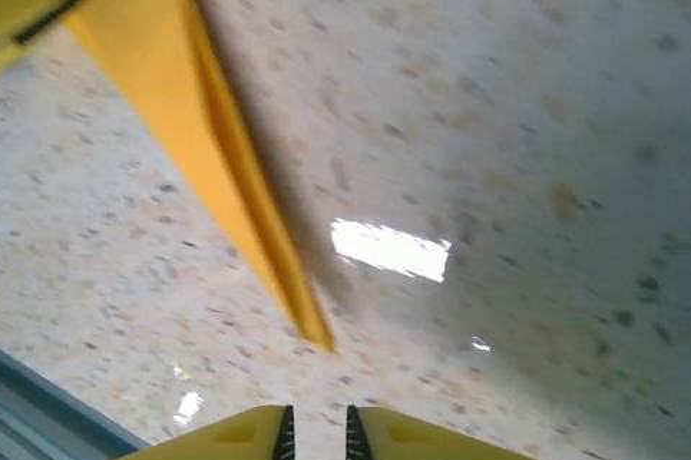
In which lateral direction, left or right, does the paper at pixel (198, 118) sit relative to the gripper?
Left

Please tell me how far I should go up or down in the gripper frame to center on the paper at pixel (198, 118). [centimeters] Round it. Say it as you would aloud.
Four centimetres up

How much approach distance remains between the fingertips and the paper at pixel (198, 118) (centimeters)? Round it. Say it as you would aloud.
Five centimetres

